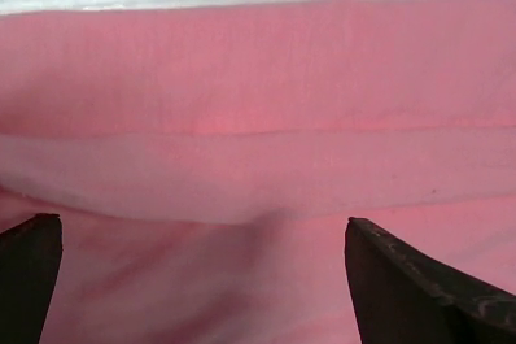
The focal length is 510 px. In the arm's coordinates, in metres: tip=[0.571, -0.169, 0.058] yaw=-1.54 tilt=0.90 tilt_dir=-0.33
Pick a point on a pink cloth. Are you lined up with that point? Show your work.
Pink cloth: at (204, 146)
Spot straight below the gripper: (160, 211)
Gap right in the picture: about 0.017 m
Gap up in the picture: about 0.023 m
Picture right, in the arm's axes = (cos(yaw), sin(yaw)) = (cos(-1.54), sin(-1.54)) = (0.031, -1.000)
Picture up, in the arm's axes = (-sin(yaw), cos(yaw)) = (1.000, 0.031)
Move = gap right * picture right + gap up * picture up = 0.017 * (0.031, -1.000) + 0.023 * (1.000, 0.031) = (0.024, -0.016) m
Target = tip + move = (0.571, -0.169) + (0.024, -0.016) = (0.595, -0.185) m
Distance to move = sqrt(0.024^2 + (-0.016)^2) = 0.029 m
Lined up (within 0.02 m)? 0.029 >= 0.02, so no
